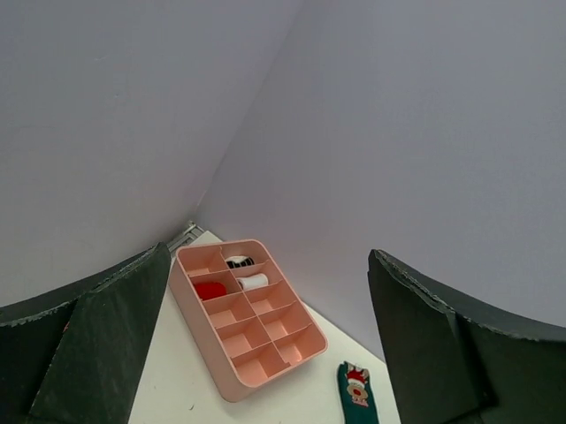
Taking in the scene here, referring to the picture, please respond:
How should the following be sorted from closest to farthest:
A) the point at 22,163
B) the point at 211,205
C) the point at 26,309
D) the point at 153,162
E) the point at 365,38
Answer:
the point at 26,309 → the point at 22,163 → the point at 153,162 → the point at 365,38 → the point at 211,205

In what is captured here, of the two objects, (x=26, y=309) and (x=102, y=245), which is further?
(x=102, y=245)

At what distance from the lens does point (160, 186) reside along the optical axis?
0.598 metres

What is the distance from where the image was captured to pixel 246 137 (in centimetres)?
77.1

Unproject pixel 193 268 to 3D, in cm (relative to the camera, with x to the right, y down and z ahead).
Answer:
(-18.7, 11.4, 73.0)

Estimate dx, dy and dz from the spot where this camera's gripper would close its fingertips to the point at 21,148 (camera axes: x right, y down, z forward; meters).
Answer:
(-0.215, -0.073, 0.141)

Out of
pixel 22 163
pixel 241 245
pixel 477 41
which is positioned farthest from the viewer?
pixel 241 245

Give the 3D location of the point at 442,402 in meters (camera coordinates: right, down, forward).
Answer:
(0.038, 0.044, 0.080)

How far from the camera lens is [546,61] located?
540 millimetres

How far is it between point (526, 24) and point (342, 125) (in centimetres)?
32.5

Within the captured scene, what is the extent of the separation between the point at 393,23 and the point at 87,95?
51.0 cm

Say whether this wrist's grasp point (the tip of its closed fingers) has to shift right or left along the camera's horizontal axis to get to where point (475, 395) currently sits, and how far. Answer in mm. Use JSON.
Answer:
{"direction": "right", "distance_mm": 44}

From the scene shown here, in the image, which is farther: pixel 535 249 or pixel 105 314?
pixel 535 249

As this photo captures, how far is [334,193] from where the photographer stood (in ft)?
2.467

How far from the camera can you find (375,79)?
0.634 m

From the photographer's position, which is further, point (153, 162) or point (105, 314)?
point (153, 162)

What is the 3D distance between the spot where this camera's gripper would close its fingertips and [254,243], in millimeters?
692

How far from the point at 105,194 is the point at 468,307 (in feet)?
1.533

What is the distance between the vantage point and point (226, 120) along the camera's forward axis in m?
0.670

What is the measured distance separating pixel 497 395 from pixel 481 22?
0.658 metres

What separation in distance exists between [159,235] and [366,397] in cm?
57.9

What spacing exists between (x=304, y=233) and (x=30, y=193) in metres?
0.574

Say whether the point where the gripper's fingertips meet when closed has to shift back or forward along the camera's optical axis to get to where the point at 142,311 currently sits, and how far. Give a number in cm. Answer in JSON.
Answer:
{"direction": "back", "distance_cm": 2.8}

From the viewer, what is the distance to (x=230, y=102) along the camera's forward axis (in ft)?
2.048

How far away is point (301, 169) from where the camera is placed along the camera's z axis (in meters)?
0.757

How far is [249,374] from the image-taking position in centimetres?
66.1

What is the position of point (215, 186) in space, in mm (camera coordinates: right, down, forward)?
(-163, -68, 852)
